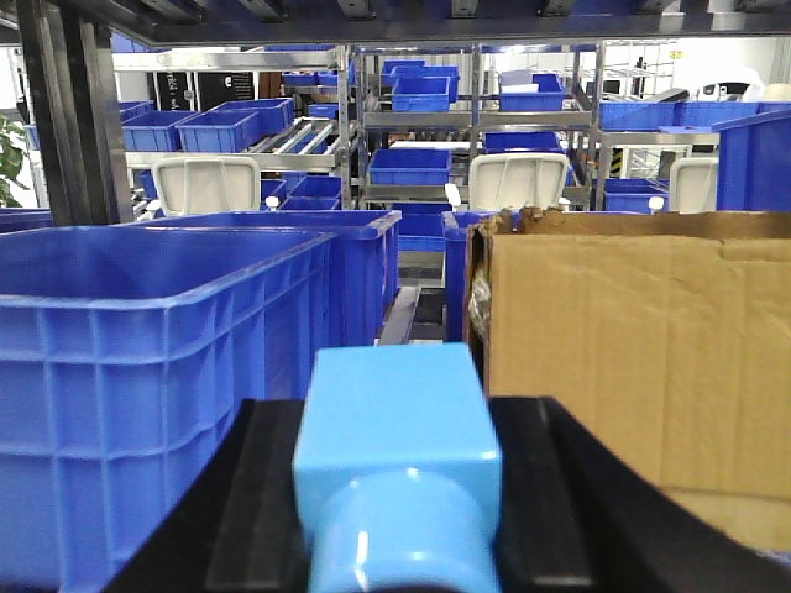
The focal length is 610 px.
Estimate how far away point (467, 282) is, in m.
0.41
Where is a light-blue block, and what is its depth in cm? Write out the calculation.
Pixel: (399, 457)
Edges: (294, 468), (501, 468)
Size in pixels = 501 - 294 = 207 px
Physical size: about 2.8 cm
Depth = focal length * physical size / size in pixels = 610 * 2.8 / 207 = 8.3 cm
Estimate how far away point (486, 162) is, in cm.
238.2
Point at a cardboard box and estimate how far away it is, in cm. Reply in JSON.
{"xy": [649, 321], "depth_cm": 37.1}
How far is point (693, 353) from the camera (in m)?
0.37
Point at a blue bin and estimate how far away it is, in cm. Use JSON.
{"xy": [130, 361], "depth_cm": 29.3}
